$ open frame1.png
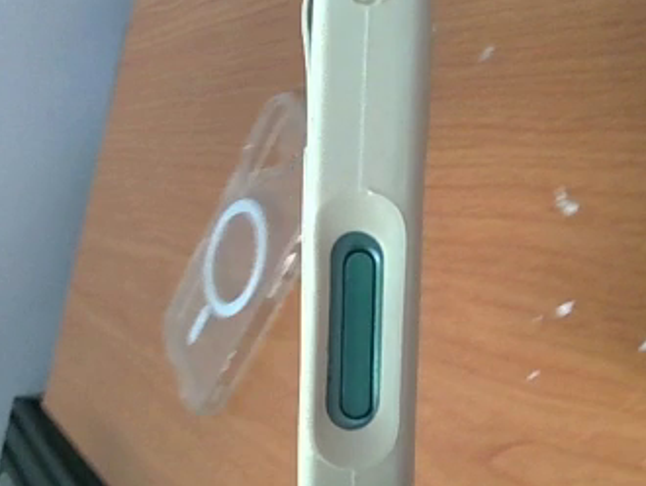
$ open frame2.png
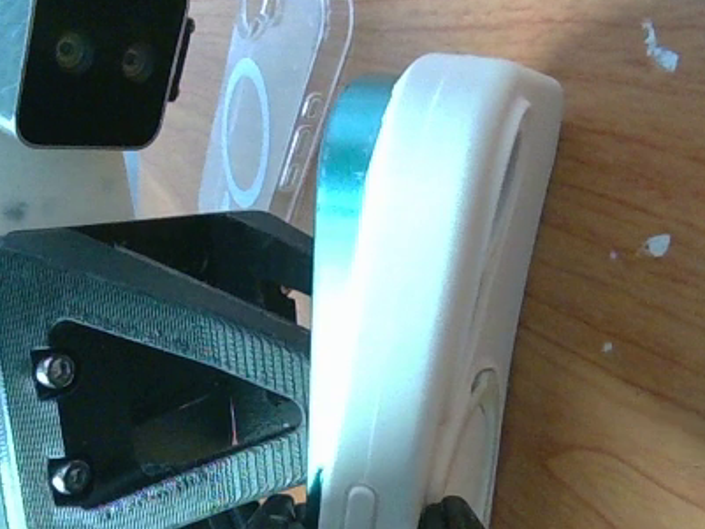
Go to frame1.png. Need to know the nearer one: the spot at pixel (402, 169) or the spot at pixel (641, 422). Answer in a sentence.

The nearer one is the spot at pixel (402, 169).

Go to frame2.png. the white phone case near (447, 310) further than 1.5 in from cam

yes

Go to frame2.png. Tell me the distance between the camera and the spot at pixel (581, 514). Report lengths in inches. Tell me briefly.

Approximately 5.1 in.

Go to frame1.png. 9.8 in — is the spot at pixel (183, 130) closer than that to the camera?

no

